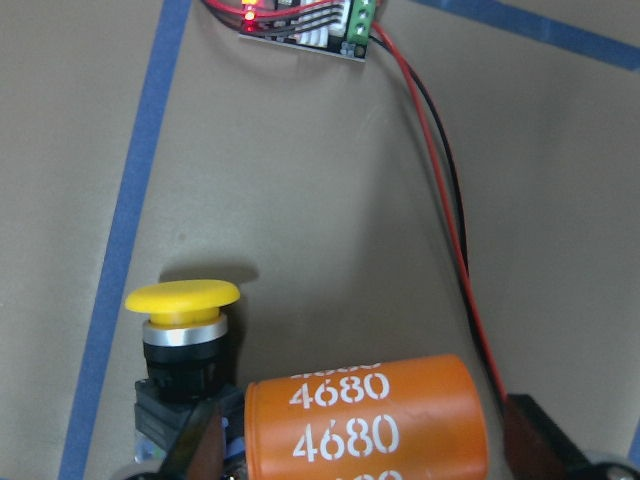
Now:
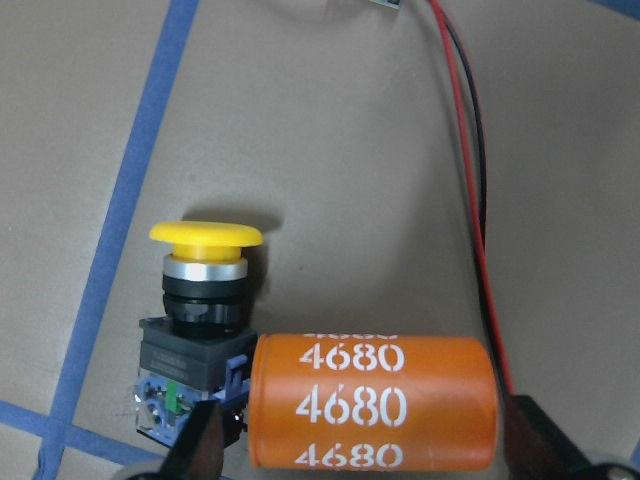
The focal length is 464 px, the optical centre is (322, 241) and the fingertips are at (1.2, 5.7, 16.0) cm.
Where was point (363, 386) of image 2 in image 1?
[354, 418]
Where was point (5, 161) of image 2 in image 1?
out of view
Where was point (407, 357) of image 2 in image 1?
[392, 383]
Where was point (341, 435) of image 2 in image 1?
[340, 470]
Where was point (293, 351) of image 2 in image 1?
[282, 395]
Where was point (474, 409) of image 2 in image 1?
[462, 425]
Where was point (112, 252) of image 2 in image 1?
[108, 317]
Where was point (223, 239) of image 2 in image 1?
[199, 302]
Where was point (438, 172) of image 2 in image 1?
[416, 208]
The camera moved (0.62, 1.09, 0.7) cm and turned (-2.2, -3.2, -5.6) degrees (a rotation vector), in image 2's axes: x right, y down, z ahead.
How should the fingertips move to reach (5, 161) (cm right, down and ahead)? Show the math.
Match in image 1: out of view, so can't triangulate
Estimated depth ~ 18.2 cm
Right of the camera = (x - centre x) * depth / focal length = (5 - 322) * 18.2 / 464 = -12.4 cm
Down from the camera = (y - centre y) * depth / focal length = (161 - 241) * 18.2 / 464 = -3.1 cm
From the fingertips = (right, down, depth) - fingertips = (-12.4, -3.1, 18.2) - (1.2, 5.7, 16.0) = (-13.6, -8.8, 2.2) cm
Would the fingertips close on that exact spot? no
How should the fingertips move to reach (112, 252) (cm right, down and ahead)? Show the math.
Match in image 1: (108, 317)
Lens distortion: small
With the camera's turn undone = (108, 317) rotated by (2.2, 3.2, 5.6) degrees = (134, 278)
Disparity in y = 278 - 252 = 26 px
Pixels from centre = 278 - 241 = 37 px
Depth = (focal length * move down - pixels from centre * move ahead) / disparity = (464 * 1.09 - 37 * 0.7) / 26 = (505.76 - 25.9) / 26 = 479.86 / 26 = 18.5 cm
Right of the camera = (x - centre x) * depth / focal length = (112 - 322) * 18.5 / 464 = -8.4 cm
Down from the camera = (y - centre y) * depth / focal length = (252 - 241) * 18.5 / 464 = 0.4 cm
From the fingertips = (right, down, depth) - fingertips = (-8.4, 0.4, 18.5) - (1.2, 5.7, 16.0) = (-9.6, -5.3, 2.5) cm
Would the fingertips close on that exact spot? no
